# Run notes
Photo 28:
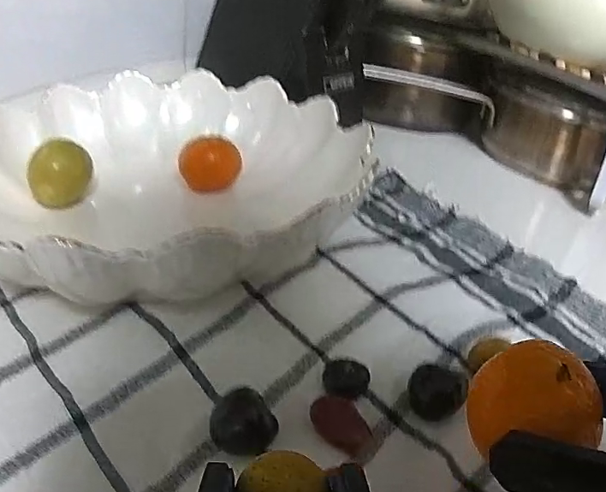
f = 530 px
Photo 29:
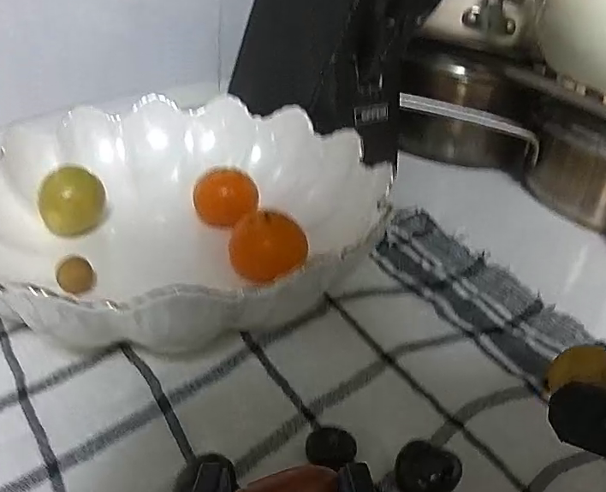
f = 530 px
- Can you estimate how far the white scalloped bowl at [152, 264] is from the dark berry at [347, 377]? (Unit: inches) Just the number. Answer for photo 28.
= 4.0
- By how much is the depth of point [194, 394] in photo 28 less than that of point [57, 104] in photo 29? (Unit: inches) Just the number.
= 7.6
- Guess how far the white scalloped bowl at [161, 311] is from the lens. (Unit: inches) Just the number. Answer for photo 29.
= 8.2
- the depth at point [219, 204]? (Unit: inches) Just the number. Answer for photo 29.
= 14.0
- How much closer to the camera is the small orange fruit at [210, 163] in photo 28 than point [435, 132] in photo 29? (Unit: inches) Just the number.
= 6.2
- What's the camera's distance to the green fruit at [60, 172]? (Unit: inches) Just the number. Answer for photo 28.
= 13.0
